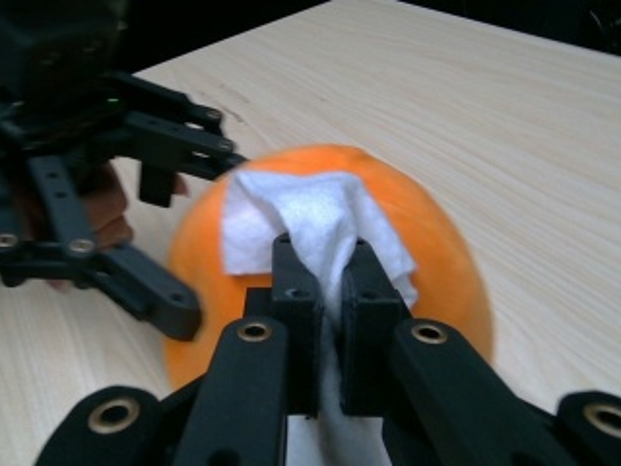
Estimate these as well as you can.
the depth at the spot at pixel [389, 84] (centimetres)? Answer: 43.6 centimetres
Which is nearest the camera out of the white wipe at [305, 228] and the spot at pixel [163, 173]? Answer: the white wipe at [305, 228]
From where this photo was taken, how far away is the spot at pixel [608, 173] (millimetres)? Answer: 319 millimetres
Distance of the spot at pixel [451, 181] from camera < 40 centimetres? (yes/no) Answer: yes
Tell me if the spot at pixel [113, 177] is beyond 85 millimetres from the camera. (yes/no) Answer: yes
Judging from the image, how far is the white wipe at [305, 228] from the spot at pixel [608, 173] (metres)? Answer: 0.317 metres
